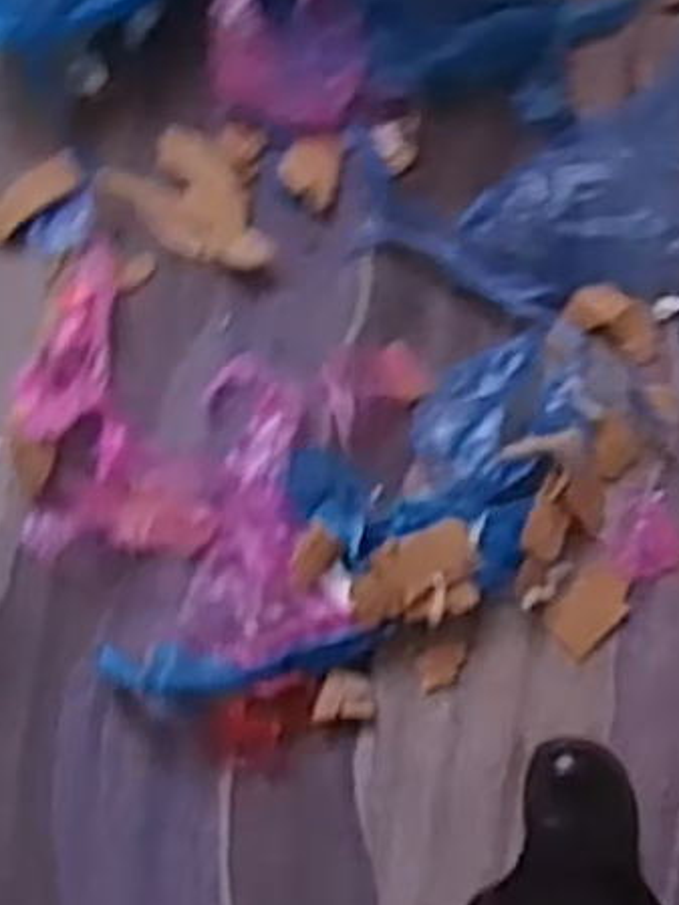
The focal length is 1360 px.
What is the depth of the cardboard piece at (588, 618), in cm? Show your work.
Edges: (556, 642), (623, 575)
Real size ≈ 8.7 cm
Size in the image = sqrt((623 - 556)^2 + (642 - 575)^2) = 95 px
Distance from the camera = focal length * real size / size in the image = 1360 * 8.7 / 95 = 124.5 cm
